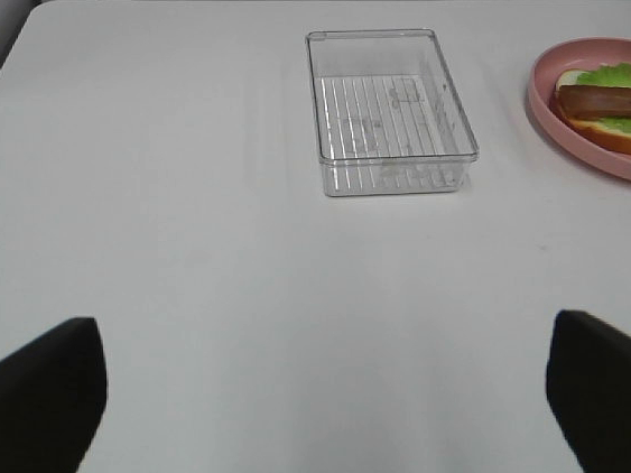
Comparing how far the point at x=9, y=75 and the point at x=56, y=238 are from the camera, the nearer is the point at x=56, y=238.
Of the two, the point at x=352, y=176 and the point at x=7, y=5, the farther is the point at x=7, y=5.
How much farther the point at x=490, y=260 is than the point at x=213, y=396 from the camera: 7.0 centimetres.
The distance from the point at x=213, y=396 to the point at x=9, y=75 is 42.0 centimetres.
